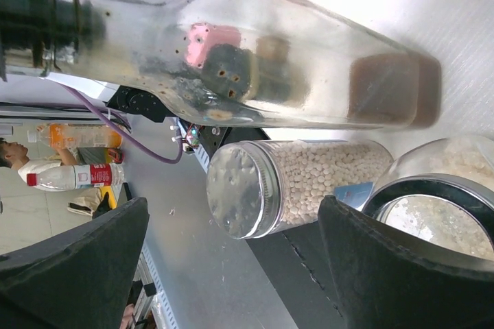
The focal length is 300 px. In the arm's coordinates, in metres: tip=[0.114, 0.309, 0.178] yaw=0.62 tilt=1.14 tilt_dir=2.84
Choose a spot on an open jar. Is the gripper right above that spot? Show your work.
Open jar: pixel (442, 212)
Where the gripper would land: (258, 198)
Gap right in the image ≈ 0.042 m
Gap up in the image ≈ -0.019 m
Image right, in the arm's axes = (cos(yaw), sin(yaw)) = (cos(0.62), sin(0.62)) = (0.814, 0.581)
Image up, in the arm's axes = (-sin(yaw), cos(yaw)) = (-0.581, 0.814)
Move = gap right × image right + gap up × image up = 0.042 × (0.814, 0.581) + (-0.019) × (-0.581, 0.814) = (0.045, 0.009) m
Target = tip + move = (0.114, 0.309) + (0.045, 0.009) = (0.159, 0.318) m
Length of the move = √(0.045² + 0.009²) = 0.046 m
Lined up (within 0.02 m)? 0.046 ≥ 0.02, so no
